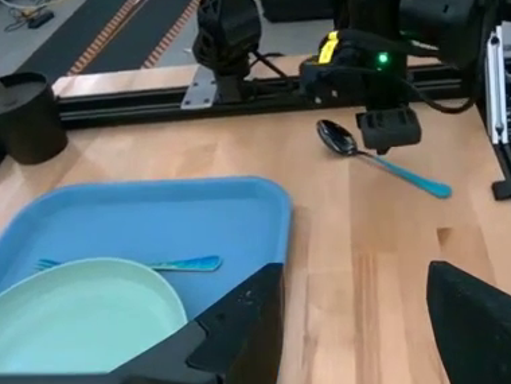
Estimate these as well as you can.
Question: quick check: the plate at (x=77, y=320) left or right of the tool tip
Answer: left

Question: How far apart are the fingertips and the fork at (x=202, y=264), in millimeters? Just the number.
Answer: 390

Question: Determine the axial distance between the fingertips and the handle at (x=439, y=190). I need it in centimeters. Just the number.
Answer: 39.2

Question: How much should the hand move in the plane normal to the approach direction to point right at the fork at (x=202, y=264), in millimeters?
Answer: left: 135, down: 162

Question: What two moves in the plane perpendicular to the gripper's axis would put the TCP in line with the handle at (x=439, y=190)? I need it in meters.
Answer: right: 0.133, down: 0.097

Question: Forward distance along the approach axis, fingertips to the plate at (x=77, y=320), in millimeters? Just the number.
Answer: 277

